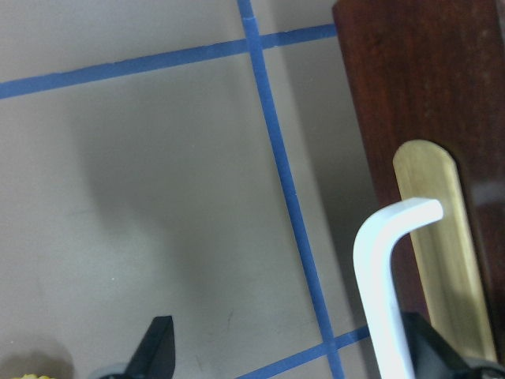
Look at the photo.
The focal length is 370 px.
### Which half of the photo should I crop off to keep the smooth white plastic-looking handle, left or right?
A) left B) right
A

### Would a small leftward step of the gripper, as seen by the wrist camera, shrink its side-to-side gap to the smooth white plastic-looking handle?
A) no B) yes
A

### Which side of the image, left or right, is farther from the brass-coloured metal plate at (424,167)?
A) right B) left
B

